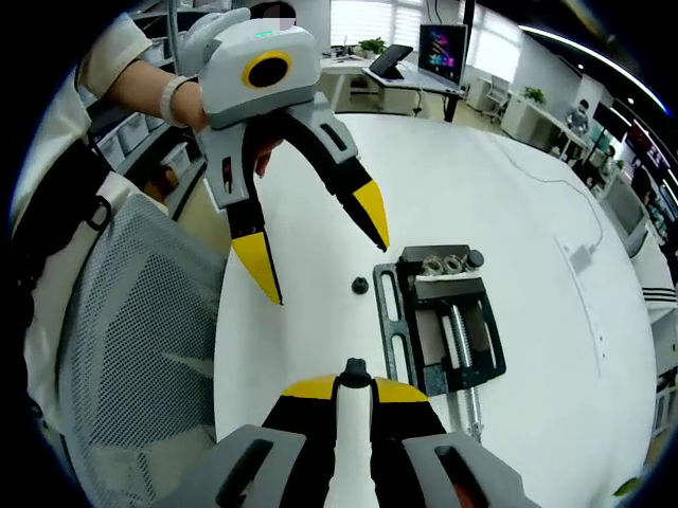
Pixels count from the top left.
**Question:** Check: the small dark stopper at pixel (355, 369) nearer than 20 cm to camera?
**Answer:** yes

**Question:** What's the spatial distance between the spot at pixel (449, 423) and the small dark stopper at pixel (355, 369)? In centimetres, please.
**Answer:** 14.8 cm

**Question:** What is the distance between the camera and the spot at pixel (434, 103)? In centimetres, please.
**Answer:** 250.3 cm

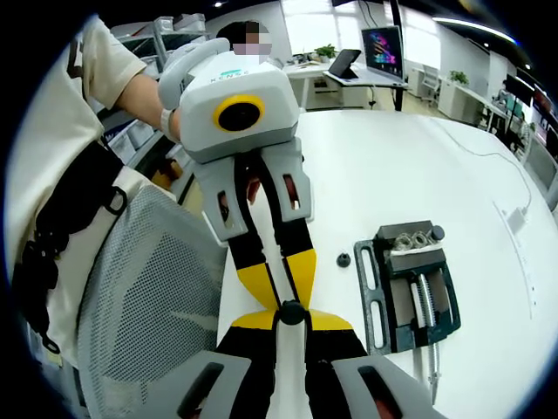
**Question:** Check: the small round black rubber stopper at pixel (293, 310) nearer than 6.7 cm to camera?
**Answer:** no

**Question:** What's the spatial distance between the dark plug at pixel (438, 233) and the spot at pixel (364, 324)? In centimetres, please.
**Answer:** 13.4 cm

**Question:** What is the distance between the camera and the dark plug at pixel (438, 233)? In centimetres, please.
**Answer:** 15.8 cm

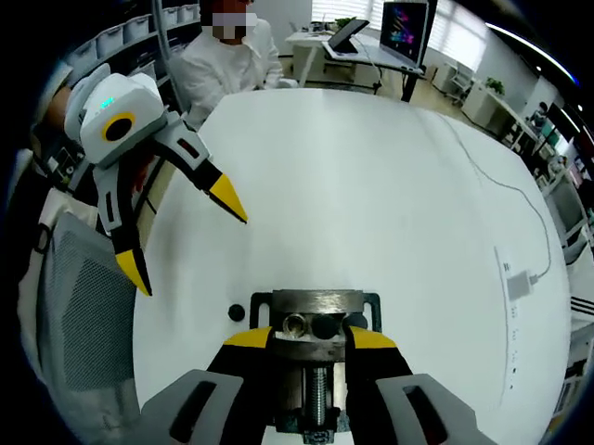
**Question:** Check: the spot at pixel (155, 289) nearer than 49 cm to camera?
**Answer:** yes

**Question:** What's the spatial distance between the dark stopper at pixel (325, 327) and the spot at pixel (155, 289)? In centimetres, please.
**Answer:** 22.2 cm

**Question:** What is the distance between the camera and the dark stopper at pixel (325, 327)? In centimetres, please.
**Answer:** 13.0 cm

